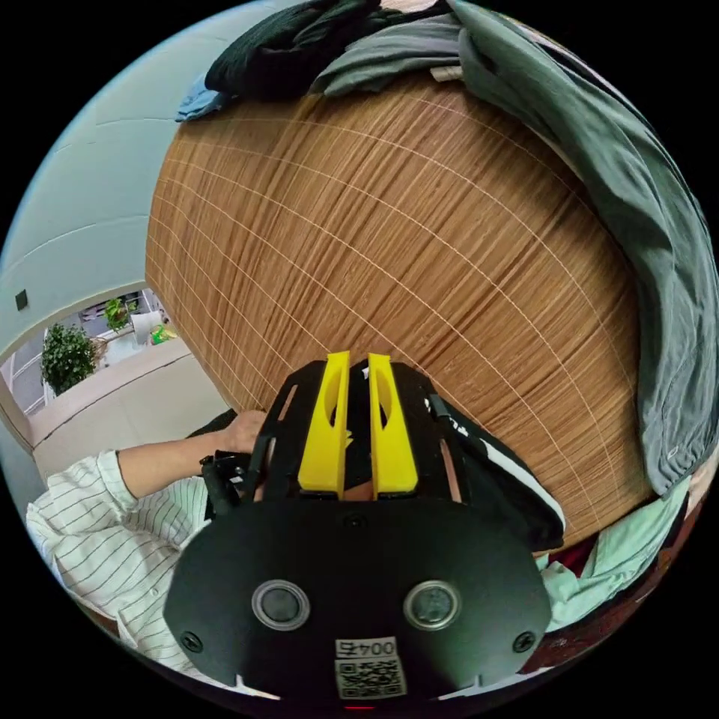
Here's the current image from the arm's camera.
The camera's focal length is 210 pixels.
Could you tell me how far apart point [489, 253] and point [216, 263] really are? About 0.359 metres, straight-line.
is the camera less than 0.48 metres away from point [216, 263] Yes
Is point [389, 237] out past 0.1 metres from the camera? Yes
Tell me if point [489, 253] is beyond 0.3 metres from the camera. No
